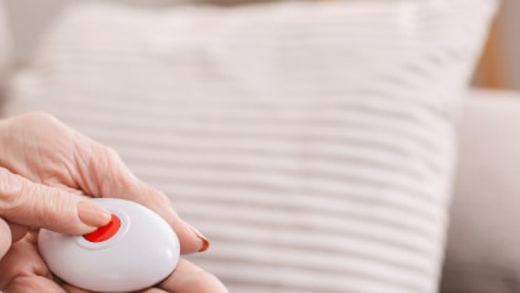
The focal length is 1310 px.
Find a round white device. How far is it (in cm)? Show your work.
Location: (114, 251)
Opposite edges: (43, 258), (179, 242)
Size in pixels = sqrt((179 - 43)^2 + (258 - 242)^2) = 137 px
Physical size: about 5.7 cm
Distance = focal length * physical size / size in pixels = 1310 * 5.7 / 137 = 54.5 cm
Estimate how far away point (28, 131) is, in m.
0.583
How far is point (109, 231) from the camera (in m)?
0.552
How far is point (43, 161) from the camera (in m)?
0.583
